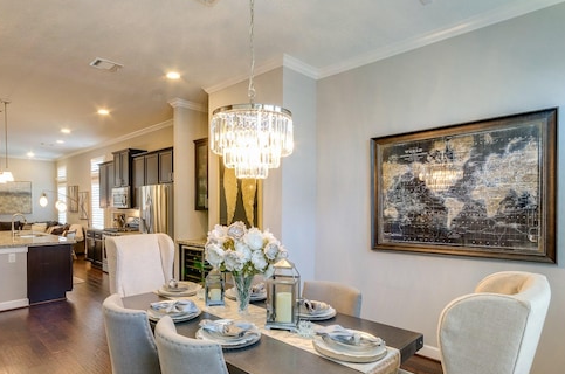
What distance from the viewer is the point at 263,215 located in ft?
12.1

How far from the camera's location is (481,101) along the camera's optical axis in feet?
10.1

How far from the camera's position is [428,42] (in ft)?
10.9

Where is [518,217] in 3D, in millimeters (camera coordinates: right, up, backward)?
(1810, -248, -2849)

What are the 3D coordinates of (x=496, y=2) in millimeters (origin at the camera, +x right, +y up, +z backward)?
(1609, 1398, -2856)

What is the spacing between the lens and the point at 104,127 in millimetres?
6513

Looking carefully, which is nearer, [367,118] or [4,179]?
[367,118]

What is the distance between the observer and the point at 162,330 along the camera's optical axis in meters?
1.33

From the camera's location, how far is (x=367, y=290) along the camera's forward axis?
3.59 m

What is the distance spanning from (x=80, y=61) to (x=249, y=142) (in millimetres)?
2564

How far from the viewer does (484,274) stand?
300cm

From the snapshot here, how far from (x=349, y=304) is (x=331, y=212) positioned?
1.68 meters

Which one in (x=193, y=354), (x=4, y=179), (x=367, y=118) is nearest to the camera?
(x=193, y=354)

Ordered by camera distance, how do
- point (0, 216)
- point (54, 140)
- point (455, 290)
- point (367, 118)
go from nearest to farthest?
1. point (455, 290)
2. point (367, 118)
3. point (54, 140)
4. point (0, 216)

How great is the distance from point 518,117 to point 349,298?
1979 mm

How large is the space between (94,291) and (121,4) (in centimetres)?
451

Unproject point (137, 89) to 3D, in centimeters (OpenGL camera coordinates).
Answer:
(-194, 129, -439)

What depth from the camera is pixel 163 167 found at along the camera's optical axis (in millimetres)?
5713

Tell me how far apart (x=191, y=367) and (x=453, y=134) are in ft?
9.44

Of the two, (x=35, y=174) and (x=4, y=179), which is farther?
(x=35, y=174)

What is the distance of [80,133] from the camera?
23.0ft

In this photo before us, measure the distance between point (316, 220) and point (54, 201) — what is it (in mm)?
10390
